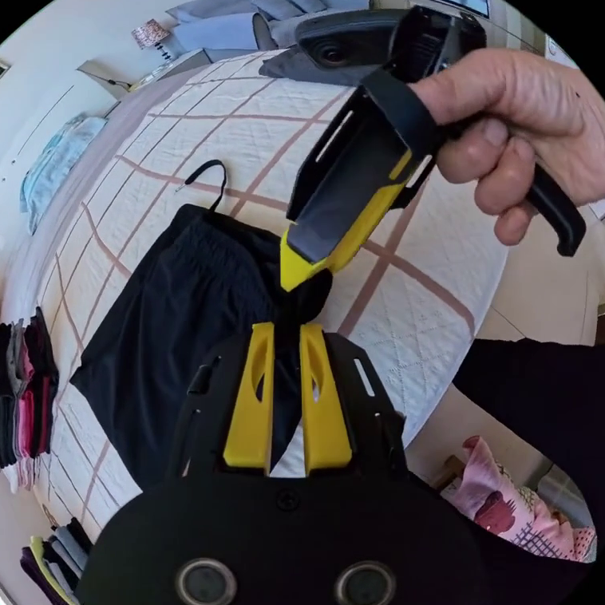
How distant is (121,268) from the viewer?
12.78 inches

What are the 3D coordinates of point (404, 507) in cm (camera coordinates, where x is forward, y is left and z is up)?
(3.9, -2.8, -5.1)

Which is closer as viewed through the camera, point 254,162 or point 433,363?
point 433,363

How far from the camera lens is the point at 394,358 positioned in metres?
0.219

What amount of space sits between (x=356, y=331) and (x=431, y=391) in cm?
10.6

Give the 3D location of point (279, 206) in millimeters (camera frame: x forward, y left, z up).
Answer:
(284, 28, 128)

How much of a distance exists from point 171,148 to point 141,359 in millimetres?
475

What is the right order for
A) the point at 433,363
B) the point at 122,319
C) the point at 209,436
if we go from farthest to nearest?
1. the point at 122,319
2. the point at 433,363
3. the point at 209,436

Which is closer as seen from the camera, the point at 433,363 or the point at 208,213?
the point at 433,363

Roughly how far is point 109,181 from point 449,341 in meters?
0.862

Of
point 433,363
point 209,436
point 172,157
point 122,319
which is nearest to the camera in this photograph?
point 209,436

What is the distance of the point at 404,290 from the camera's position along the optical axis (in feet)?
0.768

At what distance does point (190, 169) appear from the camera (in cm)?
35.1

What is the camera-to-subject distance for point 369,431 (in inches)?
2.58

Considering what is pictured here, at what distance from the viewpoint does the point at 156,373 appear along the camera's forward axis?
0.778 ft

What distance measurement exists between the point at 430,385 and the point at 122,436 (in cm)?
40.2

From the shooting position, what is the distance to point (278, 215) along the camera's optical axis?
28.0 centimetres

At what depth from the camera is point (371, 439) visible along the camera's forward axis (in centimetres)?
6.3

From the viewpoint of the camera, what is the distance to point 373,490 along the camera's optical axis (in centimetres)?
4.4

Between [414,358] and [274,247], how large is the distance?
19.3 cm

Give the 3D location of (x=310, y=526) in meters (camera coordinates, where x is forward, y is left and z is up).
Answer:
(0.035, -0.003, -0.051)

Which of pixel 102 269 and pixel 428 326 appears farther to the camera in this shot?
pixel 102 269

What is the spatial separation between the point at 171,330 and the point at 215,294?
0.074 m
